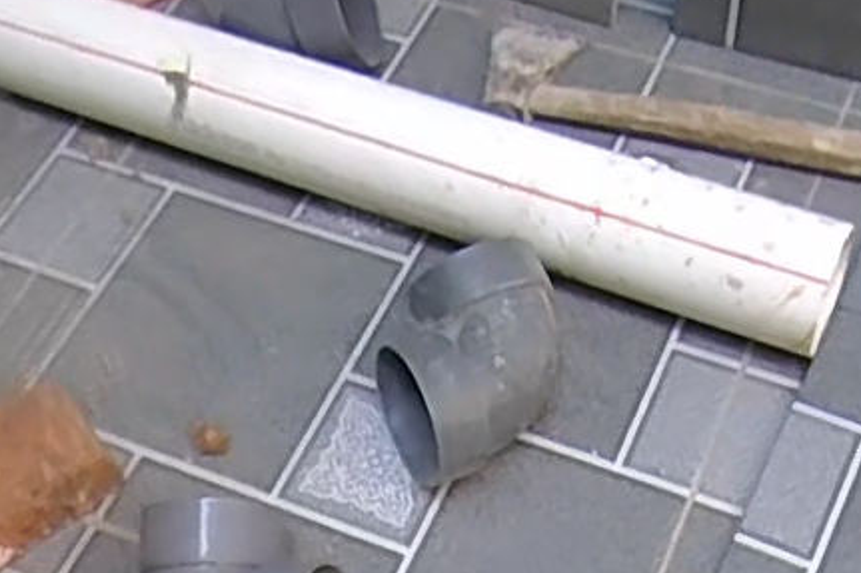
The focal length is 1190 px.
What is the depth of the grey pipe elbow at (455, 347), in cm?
74.6
